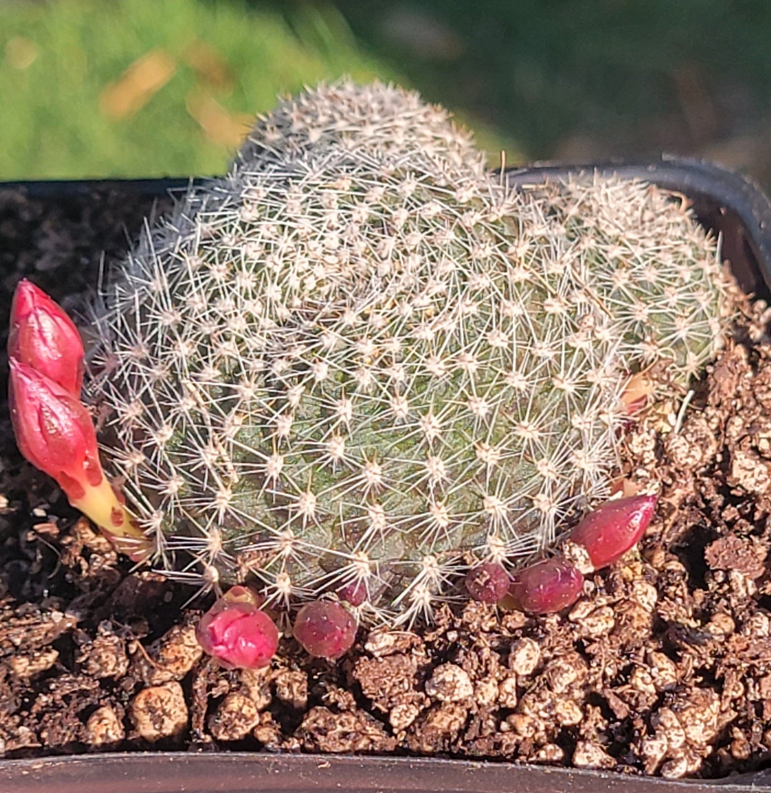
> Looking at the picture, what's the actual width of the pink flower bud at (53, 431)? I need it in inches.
0.3
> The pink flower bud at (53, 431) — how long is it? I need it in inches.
0.6
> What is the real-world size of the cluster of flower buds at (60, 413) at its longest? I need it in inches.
1.1
